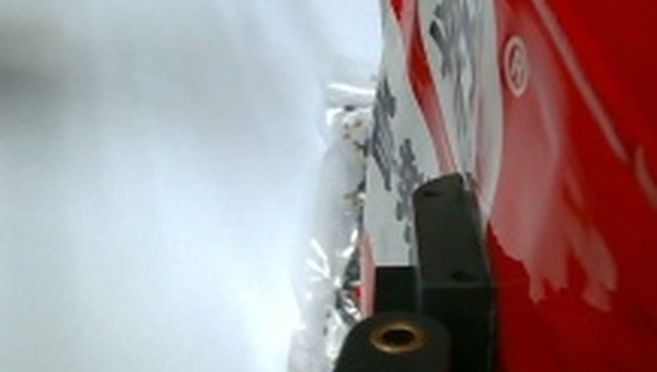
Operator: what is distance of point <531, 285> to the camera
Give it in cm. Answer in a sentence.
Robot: Relative to the camera, point <531, 285> sits at a depth of 7.5 cm.
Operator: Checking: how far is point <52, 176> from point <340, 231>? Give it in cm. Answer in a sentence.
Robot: The vector from point <52, 176> to point <340, 231> has a length of 18.3 cm.
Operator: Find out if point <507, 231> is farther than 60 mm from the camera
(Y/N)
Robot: Y
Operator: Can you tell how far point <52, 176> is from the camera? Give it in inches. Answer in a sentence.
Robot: The z-distance from the camera to point <52, 176> is 16.7 in.
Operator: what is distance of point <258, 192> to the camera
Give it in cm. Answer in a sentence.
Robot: The distance between the lens and point <258, 192> is 41.3 cm.
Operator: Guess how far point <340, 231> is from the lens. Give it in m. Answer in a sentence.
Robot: The estimated depth of point <340, 231> from the camera is 0.376 m.
